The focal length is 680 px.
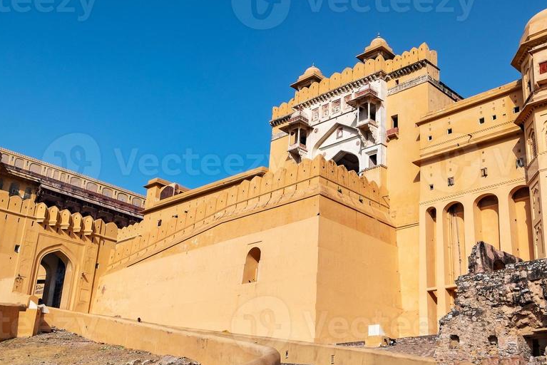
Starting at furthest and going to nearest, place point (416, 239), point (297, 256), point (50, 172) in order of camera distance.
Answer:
1. point (50, 172)
2. point (416, 239)
3. point (297, 256)

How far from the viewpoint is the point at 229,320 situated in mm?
26043

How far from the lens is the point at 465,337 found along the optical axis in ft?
38.1

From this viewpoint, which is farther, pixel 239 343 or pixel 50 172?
pixel 50 172

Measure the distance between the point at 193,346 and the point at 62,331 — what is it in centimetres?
816

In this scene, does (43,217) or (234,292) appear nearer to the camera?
(234,292)

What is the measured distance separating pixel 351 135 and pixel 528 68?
10.7 metres

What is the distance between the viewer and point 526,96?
25.4 metres

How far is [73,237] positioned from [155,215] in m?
6.49

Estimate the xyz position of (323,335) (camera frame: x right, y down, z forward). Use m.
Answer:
(1.71, 5.20, 23.08)

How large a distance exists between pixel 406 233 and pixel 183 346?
16.5 metres

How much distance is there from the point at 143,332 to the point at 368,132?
18.8 m

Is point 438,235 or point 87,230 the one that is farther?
point 87,230

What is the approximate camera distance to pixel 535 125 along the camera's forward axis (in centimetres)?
2444

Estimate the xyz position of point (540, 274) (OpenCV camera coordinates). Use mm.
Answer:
(4526, 1551, 11287)

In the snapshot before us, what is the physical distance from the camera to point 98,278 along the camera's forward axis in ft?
120

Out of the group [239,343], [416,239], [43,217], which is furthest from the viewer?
[43,217]

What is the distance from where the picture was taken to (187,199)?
39.1m

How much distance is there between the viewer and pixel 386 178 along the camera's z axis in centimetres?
3173

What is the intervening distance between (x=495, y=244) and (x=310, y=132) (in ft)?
43.0

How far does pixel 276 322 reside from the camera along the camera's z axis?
79.8 ft

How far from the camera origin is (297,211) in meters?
25.5

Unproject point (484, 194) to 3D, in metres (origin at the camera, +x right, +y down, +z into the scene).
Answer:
(8.71, 0.49, 27.64)
